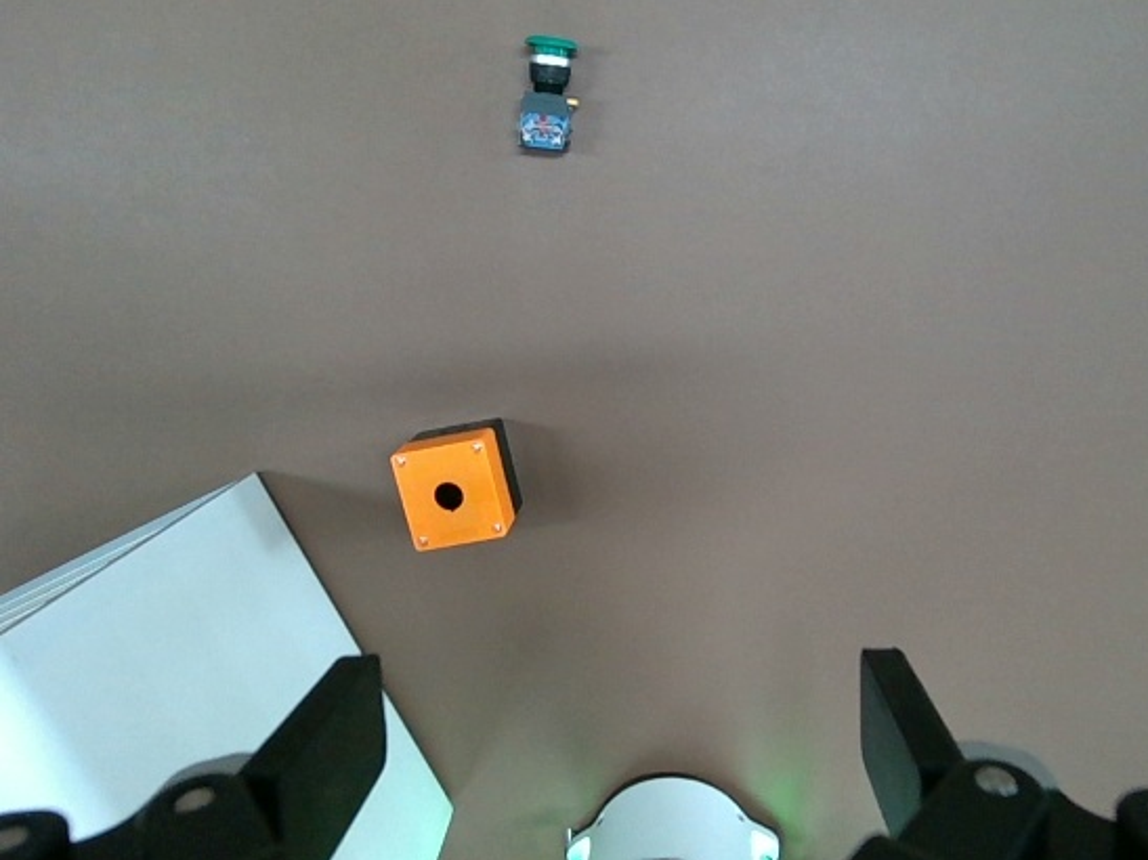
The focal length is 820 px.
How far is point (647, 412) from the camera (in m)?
0.66
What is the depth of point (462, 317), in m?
0.64
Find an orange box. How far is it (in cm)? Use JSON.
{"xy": [454, 473], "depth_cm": 60.6}
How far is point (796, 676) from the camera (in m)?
0.70
